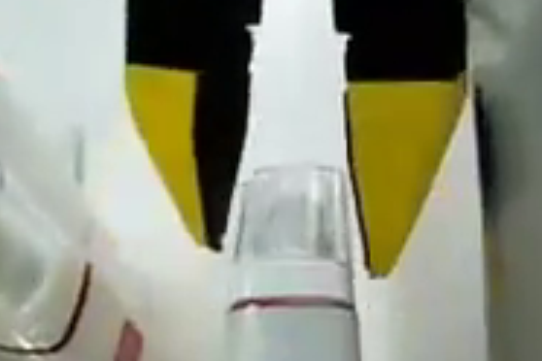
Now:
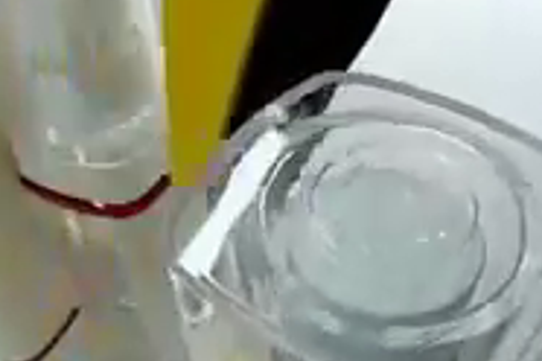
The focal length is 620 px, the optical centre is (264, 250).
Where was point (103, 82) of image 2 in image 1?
[12, 281]
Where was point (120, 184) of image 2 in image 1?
[49, 333]
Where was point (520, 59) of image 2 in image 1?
hidden
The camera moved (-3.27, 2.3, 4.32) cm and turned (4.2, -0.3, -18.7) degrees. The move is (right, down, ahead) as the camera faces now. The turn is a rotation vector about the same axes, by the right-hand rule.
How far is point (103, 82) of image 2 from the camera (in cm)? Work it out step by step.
Match in image 1: (12, 281)
Lens distortion: too large to triangulate
Depth by eye ≈ 8.6 cm
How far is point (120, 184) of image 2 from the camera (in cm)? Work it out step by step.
Match in image 1: (49, 333)
Lens distortion: too large to triangulate
Depth by eye ≈ 9.5 cm
